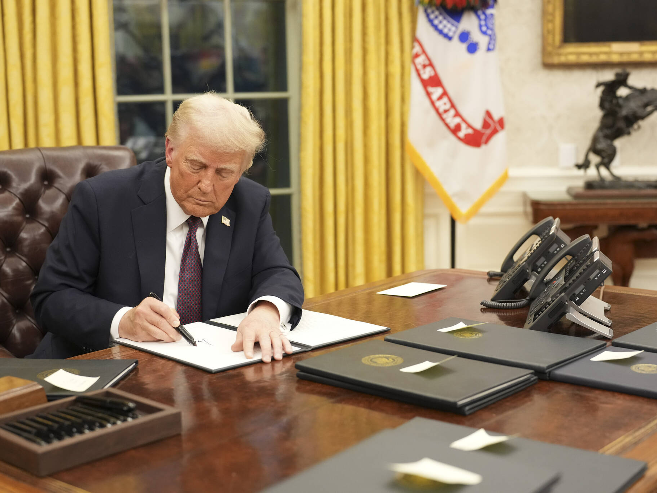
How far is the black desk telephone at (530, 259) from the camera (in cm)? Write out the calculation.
Opposite edges: (559, 224), (490, 300)
Real size across the view ≈ 28.4 cm
Size in the image = √((559 - 490)² + (300 - 224)²) = 103 px
Focal length ≈ 750 px
Distance from the camera = focal length · real size / size in the image = 750 · 28.4 / 103 = 206.8 cm
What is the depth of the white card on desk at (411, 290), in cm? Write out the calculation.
Opposite edges: (377, 293), (446, 285)
Real size across the view ≈ 21.7 cm
Size in the image = √((446 - 377)² + (293 - 285)²) = 69 px
Distance from the camera = focal length · real size / size in the image = 750 · 21.7 / 69 = 235.9 cm
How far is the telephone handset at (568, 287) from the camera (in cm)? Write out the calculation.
Opposite edges: (595, 237), (595, 332)
Real size across the view ≈ 22.0 cm
Size in the image = 332 - 237 = 95 px
Distance from the camera = focal length · real size / size in the image = 750 · 22.0 / 95 = 173.7 cm
